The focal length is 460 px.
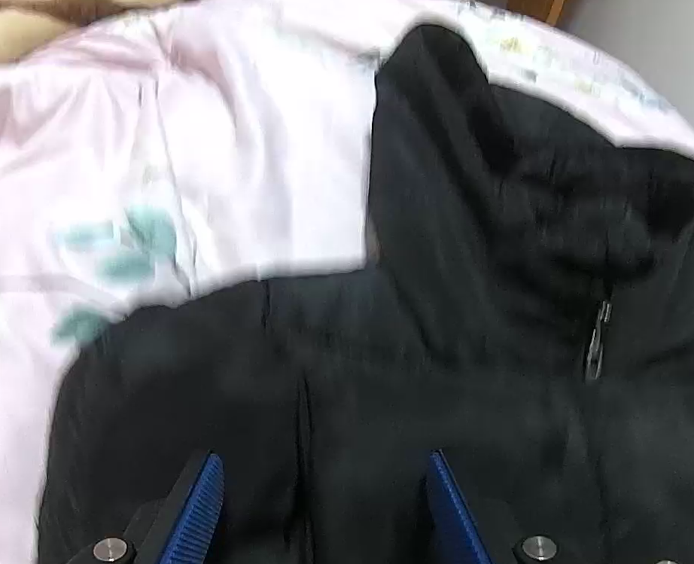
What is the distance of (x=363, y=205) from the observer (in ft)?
1.01

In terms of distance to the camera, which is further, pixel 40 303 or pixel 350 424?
pixel 40 303

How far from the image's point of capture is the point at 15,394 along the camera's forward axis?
0.17m

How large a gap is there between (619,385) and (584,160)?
0.641 feet

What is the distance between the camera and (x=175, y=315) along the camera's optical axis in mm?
155

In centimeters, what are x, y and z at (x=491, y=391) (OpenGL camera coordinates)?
(6.2, -4.5, -18.7)

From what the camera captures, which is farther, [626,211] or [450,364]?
[626,211]

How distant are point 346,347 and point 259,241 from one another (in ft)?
0.36

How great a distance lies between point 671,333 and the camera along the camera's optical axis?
227 millimetres

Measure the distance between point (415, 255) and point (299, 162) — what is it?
133mm

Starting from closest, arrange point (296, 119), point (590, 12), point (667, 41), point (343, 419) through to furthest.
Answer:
point (343, 419) → point (296, 119) → point (667, 41) → point (590, 12)

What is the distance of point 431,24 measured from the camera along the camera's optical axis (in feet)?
0.90

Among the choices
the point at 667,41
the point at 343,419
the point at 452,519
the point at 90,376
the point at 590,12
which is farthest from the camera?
the point at 590,12

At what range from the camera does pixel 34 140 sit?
0.32 meters

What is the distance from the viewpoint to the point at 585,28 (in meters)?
1.80

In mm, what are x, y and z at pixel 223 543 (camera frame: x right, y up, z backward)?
(-38, -79, -123)

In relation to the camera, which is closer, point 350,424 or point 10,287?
point 350,424

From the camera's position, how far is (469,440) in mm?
163

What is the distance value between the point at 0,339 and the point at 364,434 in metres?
0.19

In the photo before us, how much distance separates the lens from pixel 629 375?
222 millimetres

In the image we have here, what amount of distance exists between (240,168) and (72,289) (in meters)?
0.14

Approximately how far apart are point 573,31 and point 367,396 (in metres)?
2.45

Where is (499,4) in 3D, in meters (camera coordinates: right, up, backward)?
(0.888, 1.647, -2.277)
